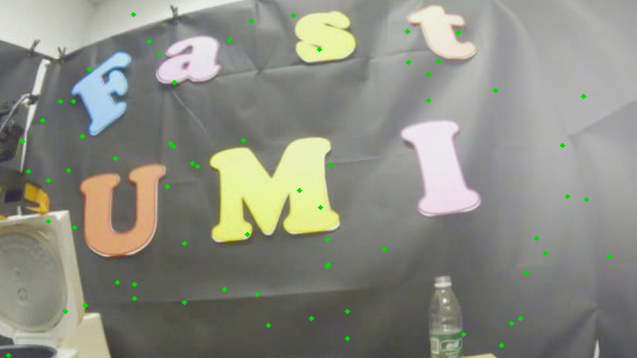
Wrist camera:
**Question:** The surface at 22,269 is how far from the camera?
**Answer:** ~18.2 inches

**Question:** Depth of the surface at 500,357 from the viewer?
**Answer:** ~30.7 inches

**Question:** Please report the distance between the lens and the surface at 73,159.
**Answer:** ~42.4 inches

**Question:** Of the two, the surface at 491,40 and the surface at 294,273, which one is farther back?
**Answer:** The surface at 491,40

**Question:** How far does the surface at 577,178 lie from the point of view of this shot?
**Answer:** ~34.8 inches

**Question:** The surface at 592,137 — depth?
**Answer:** ~32.2 inches

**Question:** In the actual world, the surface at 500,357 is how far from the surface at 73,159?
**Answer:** ~60.3 inches

